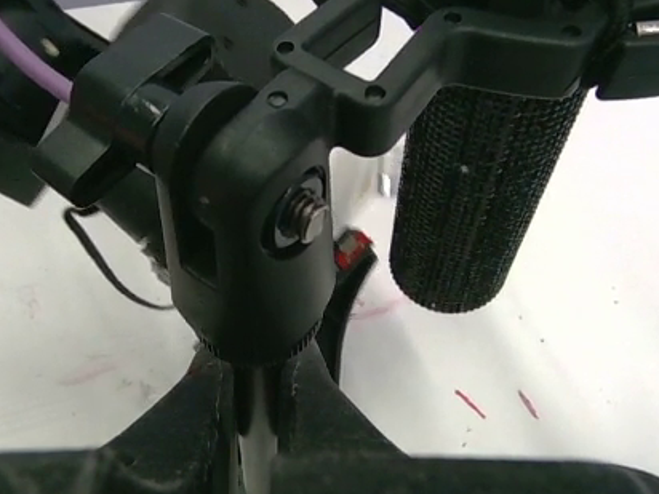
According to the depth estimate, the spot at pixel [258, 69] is 22 centimeters from the camera.
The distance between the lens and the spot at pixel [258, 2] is 24 centimeters.
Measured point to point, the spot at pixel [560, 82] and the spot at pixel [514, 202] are 5 centimeters apart.
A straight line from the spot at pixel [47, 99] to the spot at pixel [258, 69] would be 9 centimeters long.
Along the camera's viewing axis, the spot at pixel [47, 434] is 35 centimeters out.
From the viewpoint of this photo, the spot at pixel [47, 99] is 24 centimeters away.
